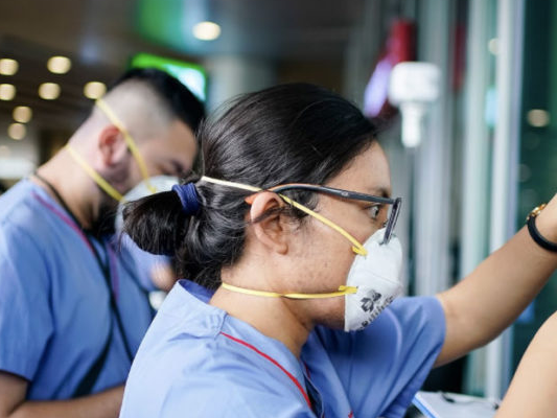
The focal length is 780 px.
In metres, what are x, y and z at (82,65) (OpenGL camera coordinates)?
(-3.42, 2.52, -14.07)

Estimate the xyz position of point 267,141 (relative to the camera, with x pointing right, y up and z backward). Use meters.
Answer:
(-0.02, 0.11, -1.23)

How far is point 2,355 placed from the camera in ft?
5.67

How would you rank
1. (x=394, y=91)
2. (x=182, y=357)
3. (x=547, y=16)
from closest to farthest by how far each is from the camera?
(x=182, y=357) → (x=547, y=16) → (x=394, y=91)

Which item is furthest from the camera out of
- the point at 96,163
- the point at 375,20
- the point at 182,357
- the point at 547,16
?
the point at 375,20

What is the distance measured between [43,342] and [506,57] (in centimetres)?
239

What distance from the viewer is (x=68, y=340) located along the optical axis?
1875 millimetres

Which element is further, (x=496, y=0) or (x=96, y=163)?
(x=496, y=0)

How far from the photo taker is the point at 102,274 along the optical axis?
6.56ft

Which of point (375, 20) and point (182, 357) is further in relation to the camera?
point (375, 20)

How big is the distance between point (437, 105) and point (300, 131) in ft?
13.3

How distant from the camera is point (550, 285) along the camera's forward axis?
2.83m

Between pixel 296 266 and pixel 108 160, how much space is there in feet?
3.36

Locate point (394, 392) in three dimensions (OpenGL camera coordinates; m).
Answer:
(0.22, -0.35, -1.48)

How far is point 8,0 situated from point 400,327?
9868mm

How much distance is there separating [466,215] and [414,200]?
2.10m

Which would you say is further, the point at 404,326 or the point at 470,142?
the point at 470,142

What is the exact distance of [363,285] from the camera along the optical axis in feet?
4.15

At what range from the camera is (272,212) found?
1.24m

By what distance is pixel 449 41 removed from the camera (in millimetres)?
4952

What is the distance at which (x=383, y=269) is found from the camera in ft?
4.15

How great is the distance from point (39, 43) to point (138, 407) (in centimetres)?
1232

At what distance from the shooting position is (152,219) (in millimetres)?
1347
